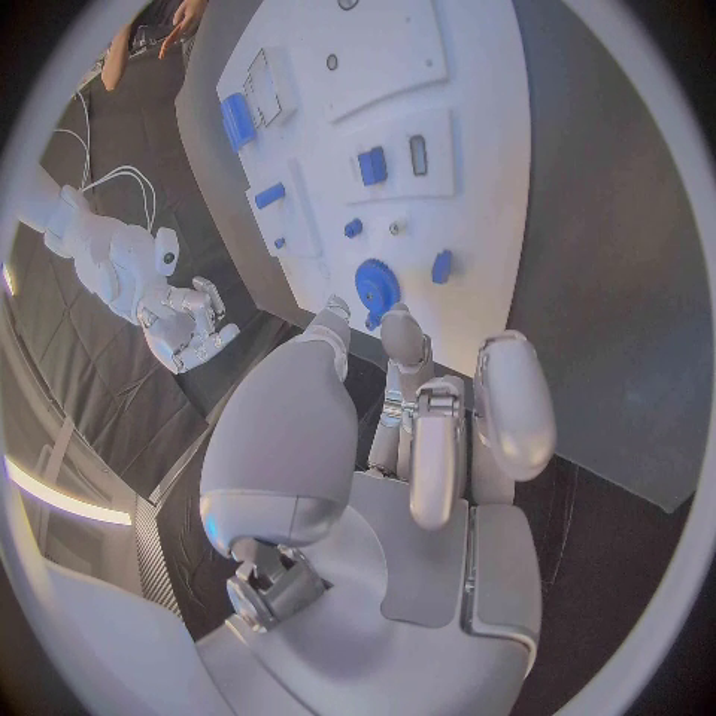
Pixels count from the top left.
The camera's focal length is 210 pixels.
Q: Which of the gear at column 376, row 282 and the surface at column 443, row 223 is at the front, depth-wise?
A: the surface at column 443, row 223
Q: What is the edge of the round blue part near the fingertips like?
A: Its edge is lined with small teeth.
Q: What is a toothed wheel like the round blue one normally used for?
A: Passing on turning motion
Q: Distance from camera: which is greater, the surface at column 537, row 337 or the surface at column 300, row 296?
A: the surface at column 300, row 296
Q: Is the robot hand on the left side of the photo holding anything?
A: No, the hand on the left looks empty.
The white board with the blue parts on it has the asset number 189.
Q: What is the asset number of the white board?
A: 189
